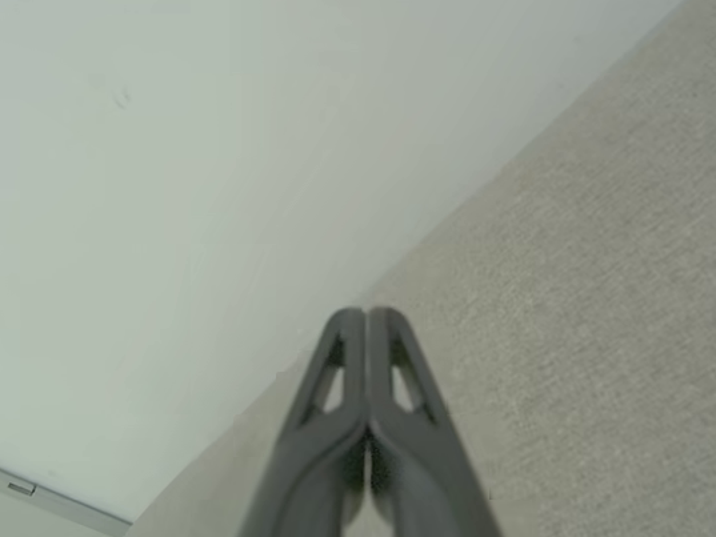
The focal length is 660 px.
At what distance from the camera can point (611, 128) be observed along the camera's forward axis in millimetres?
363

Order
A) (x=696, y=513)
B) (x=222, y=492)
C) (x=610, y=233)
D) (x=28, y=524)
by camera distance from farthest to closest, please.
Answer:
(x=28, y=524), (x=222, y=492), (x=610, y=233), (x=696, y=513)

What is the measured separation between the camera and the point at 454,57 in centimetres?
58.3

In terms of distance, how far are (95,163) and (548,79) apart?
17.69 inches

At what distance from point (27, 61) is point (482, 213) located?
0.46 metres

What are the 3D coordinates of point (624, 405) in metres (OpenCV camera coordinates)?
(0.098, 0.050, 0.237)

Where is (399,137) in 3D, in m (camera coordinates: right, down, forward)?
(0.039, -0.125, 0.627)

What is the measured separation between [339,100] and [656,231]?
391 mm

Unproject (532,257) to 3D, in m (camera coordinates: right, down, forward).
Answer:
(0.092, -0.006, 0.343)

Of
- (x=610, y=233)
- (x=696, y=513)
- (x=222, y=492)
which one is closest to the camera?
(x=696, y=513)

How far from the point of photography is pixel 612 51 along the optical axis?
1.865ft

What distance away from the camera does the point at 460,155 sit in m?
0.63

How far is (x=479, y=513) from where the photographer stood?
0.217 feet

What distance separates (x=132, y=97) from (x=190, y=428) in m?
0.46

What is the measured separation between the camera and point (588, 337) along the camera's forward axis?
272mm

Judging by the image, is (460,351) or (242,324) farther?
(242,324)

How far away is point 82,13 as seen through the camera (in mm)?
583

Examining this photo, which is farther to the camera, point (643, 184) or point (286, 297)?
point (286, 297)

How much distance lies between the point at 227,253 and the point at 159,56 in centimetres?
21.6

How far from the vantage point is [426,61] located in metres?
0.59

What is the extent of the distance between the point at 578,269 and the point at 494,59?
0.33 meters

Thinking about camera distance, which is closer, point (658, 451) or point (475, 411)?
point (658, 451)

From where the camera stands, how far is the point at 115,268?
73.9cm
